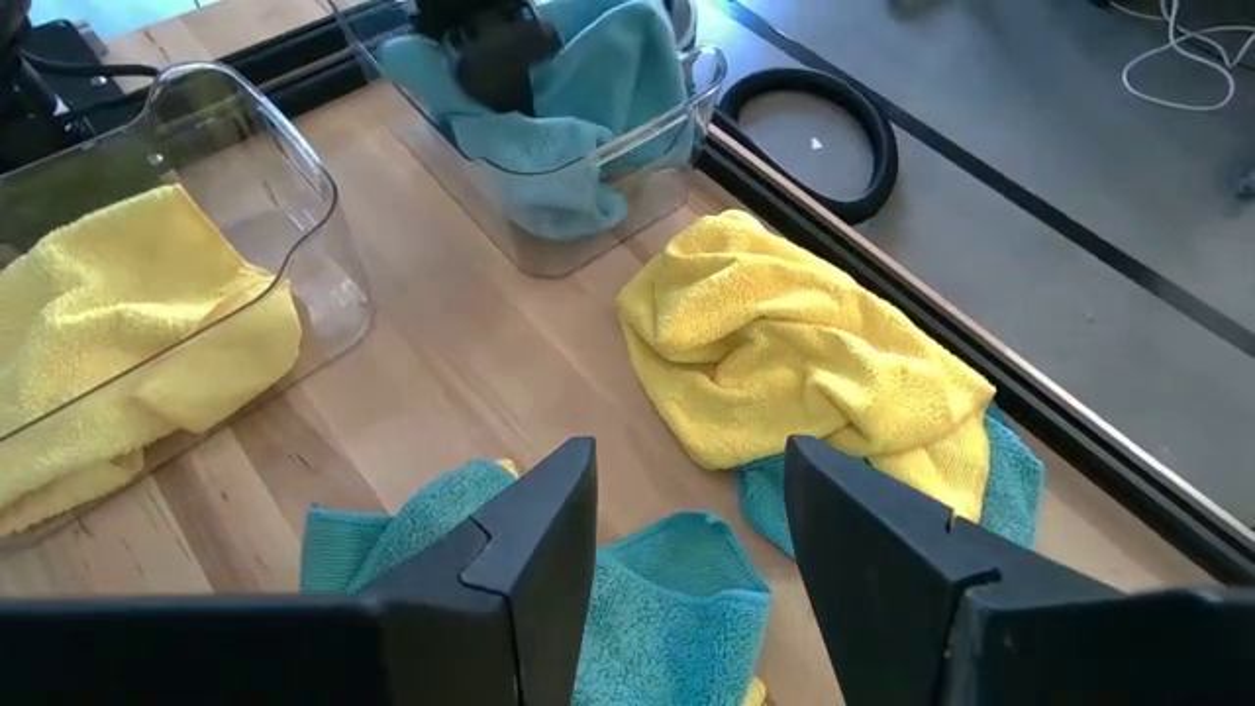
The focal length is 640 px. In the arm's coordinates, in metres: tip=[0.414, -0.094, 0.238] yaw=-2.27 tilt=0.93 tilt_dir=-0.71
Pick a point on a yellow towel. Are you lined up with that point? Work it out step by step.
Yellow towel: at (773, 352)
Where the gripper would land if it went straight down: (657, 648)
Offset right in the picture: about 0.069 m
Offset up in the picture: about 0.154 m
Picture right, in the arm's axes = (cos(yaw), sin(yaw)) = (cos(-2.27), sin(-2.27)) = (-0.644, -0.765)
Picture up, in the arm's axes = (-sin(yaw), cos(yaw)) = (0.765, -0.644)
Move = offset right * picture right + offset up * picture up = 0.069 * (-0.644, -0.765) + 0.154 * (0.765, -0.644) = (0.073, -0.152) m
Target = tip + move = (0.414, -0.094) + (0.073, -0.152) = (0.487, -0.246) m
Length of the move = sqrt(0.073^2 + (-0.152)^2) = 0.169 m
Lined up (within 0.02 m)? 0.169 >= 0.02, so no
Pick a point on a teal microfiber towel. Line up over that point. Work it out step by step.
Teal microfiber towel: at (612, 81)
Where the gripper would land if it went straight down: (657, 648)
Offset right in the picture: about -0.025 m
Offset up in the picture: about 0.280 m
Picture right, in the arm's axes = (cos(yaw), sin(yaw)) = (cos(-2.27), sin(-2.27)) = (-0.644, -0.765)
Picture up, in the arm's axes = (-sin(yaw), cos(yaw)) = (0.765, -0.644)
Move = offset right * picture right + offset up * picture up = -0.025 * (-0.644, -0.765) + 0.280 * (0.765, -0.644) = (0.230, -0.161) m
Target = tip + move = (0.414, -0.094) + (0.230, -0.161) = (0.644, -0.255) m
Length of the move = sqrt(0.230^2 + (-0.161)^2) = 0.281 m
Lined up before moving (within 0.02 m)? 0.281 >= 0.02, so no
